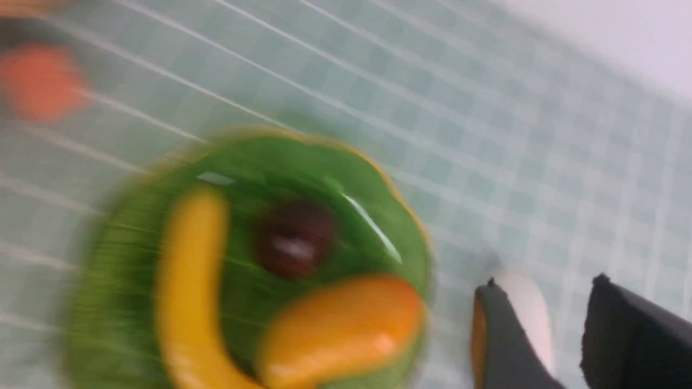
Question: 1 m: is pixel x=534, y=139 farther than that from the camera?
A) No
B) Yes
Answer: A

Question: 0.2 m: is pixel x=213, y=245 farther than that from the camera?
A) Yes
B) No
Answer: A

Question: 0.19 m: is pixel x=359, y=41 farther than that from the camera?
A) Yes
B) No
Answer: A

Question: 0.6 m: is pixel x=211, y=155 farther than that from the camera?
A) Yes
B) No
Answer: B

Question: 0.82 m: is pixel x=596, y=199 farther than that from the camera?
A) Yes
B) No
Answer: B

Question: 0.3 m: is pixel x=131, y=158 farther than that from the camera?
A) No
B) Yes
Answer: B

